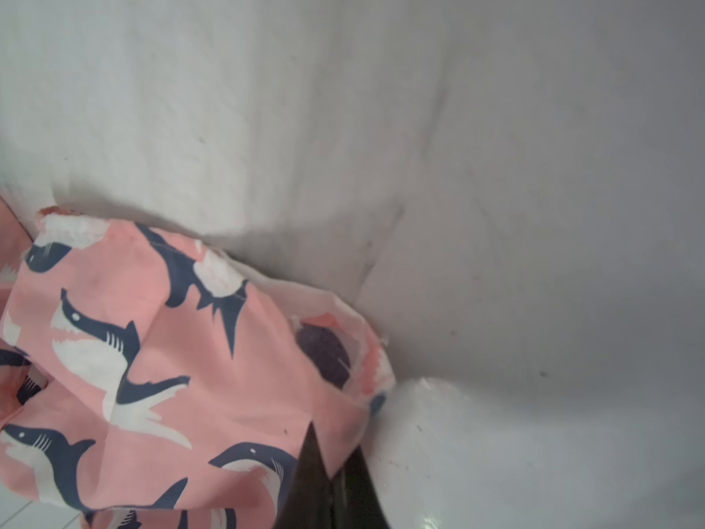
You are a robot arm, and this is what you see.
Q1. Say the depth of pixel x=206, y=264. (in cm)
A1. 10.9 cm

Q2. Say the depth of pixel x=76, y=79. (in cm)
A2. 11.3 cm

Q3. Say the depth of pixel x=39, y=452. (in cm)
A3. 17.4 cm

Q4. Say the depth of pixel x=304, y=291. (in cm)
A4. 9.1 cm

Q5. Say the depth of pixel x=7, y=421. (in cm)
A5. 18.3 cm

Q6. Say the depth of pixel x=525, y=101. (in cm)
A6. 4.9 cm

